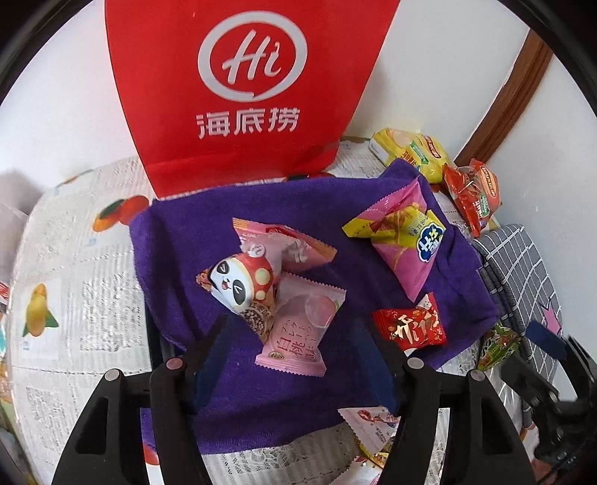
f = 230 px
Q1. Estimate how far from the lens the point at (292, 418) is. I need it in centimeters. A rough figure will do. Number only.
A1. 13

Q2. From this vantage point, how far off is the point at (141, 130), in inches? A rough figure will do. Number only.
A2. 6

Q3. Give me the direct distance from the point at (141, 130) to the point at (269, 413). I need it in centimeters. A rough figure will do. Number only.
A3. 26

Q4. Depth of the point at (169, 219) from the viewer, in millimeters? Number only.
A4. 188

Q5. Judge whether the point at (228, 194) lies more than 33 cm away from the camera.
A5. No.

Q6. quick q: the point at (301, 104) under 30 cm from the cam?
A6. Yes.

